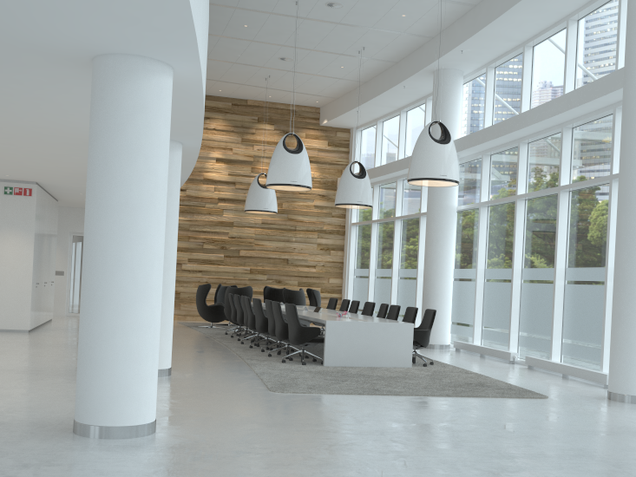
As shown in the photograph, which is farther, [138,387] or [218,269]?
[218,269]

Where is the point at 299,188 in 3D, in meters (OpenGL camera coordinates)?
(-0.34, 0.94, -14.65)

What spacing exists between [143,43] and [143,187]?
1.12m

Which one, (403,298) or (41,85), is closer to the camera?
(41,85)

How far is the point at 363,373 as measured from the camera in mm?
11381

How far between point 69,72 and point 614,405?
7237 millimetres

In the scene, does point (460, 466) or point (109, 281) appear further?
point (109, 281)

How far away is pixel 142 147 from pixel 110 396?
2026 millimetres

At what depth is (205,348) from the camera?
14350mm

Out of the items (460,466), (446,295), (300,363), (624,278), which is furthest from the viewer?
(446,295)

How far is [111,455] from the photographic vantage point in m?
5.61

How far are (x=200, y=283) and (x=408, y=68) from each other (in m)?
9.08

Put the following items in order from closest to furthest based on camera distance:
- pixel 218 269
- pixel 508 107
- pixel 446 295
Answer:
pixel 508 107 → pixel 446 295 → pixel 218 269

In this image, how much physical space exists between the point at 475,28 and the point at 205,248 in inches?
445

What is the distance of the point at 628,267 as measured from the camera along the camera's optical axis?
31.9 feet

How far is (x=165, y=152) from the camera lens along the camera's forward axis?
655 cm

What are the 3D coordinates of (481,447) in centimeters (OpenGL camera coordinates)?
(140, -179, -644)

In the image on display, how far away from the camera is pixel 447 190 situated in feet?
55.3

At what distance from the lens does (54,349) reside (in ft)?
42.4

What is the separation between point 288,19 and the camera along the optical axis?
16.1m

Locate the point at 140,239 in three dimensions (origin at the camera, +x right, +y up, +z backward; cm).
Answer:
(-144, -1, -632)

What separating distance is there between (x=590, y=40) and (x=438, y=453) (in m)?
9.13

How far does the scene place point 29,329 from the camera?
16119mm
